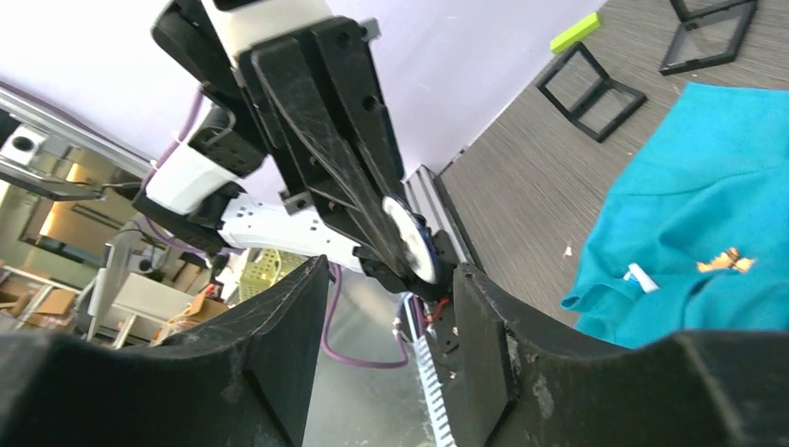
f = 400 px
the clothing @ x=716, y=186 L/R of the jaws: right
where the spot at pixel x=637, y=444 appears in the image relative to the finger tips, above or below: below
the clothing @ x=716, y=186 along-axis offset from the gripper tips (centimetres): 15.8
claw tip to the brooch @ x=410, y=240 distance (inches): 1.4
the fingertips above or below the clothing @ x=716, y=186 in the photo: below
